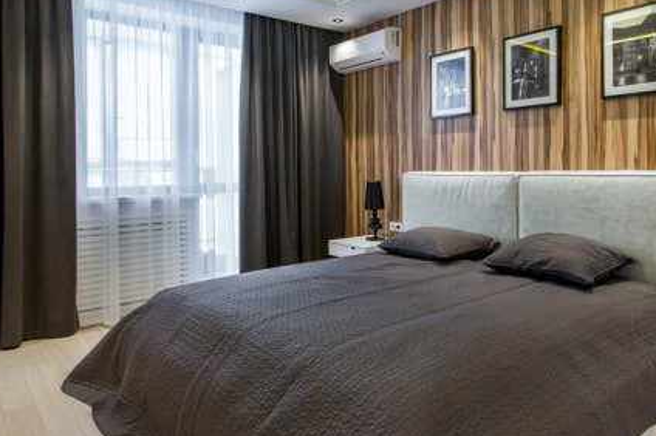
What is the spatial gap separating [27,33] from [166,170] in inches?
51.3

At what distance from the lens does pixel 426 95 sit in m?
3.95

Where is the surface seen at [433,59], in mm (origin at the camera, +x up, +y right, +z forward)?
(1310, 877, 3811)

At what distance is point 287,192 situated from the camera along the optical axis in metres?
4.53

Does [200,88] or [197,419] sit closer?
[197,419]

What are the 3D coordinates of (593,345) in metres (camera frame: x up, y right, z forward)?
(-0.46, 0.98, 1.76)

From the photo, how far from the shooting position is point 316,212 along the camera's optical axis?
4.72 metres

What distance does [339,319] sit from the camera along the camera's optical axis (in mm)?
1870

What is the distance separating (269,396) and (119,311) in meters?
2.76

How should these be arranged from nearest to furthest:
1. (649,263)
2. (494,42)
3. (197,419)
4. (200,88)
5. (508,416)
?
(508,416) < (197,419) < (649,263) < (494,42) < (200,88)

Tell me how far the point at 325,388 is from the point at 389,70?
345 cm

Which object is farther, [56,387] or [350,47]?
[350,47]

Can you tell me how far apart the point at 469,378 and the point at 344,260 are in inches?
64.7

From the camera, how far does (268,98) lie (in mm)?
4358

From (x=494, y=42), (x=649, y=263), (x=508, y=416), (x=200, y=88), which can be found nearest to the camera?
(x=508, y=416)

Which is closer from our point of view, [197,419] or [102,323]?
[197,419]

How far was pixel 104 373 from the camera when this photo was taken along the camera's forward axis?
2.54 metres

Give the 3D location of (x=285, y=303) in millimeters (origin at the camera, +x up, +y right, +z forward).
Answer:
(-346, -168, 2078)

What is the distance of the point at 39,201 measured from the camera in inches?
136

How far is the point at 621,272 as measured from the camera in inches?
103

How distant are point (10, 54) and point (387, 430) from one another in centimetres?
337

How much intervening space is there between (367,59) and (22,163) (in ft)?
9.09

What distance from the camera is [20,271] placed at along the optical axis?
3369 mm
